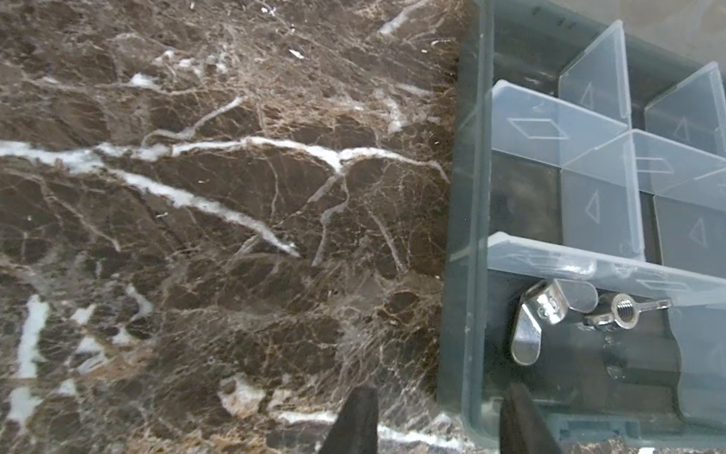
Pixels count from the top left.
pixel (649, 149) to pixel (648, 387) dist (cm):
12.2
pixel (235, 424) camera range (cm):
17.7
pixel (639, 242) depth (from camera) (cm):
16.0
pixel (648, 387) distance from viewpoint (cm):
20.7
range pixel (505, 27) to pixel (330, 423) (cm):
20.7
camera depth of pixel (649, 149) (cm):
18.8
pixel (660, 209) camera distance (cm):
22.9
